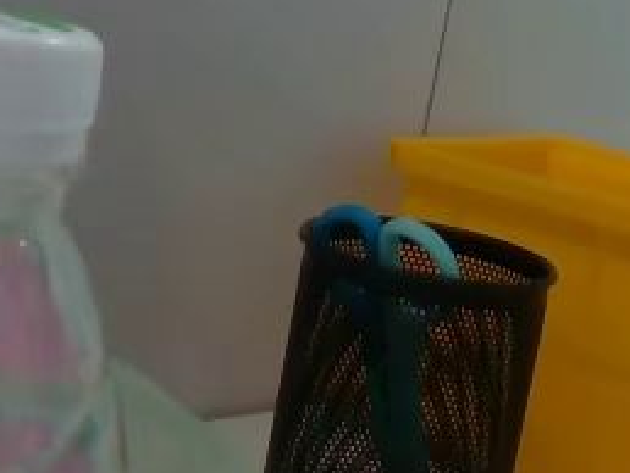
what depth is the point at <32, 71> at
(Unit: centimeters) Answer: 18.9 centimeters.
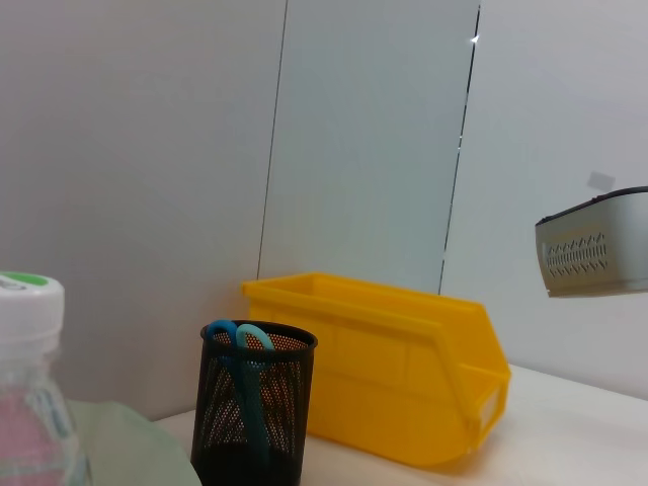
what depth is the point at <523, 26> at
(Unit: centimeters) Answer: 86.2 centimeters.
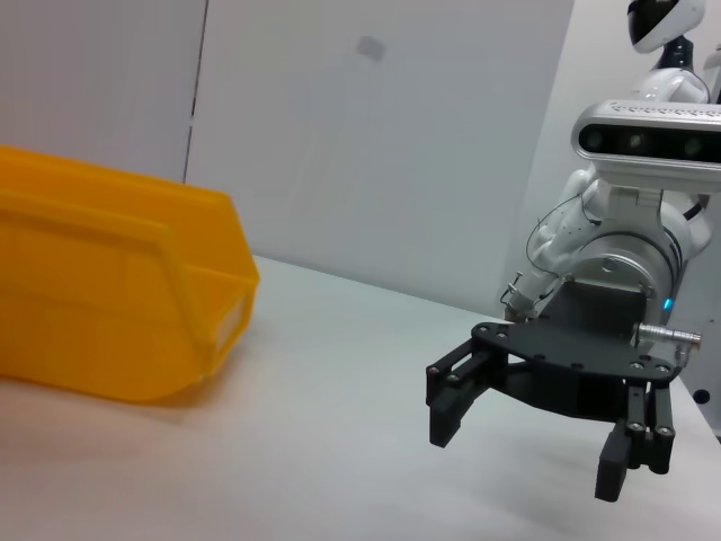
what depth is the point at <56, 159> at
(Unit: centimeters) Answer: 51.6 centimeters.
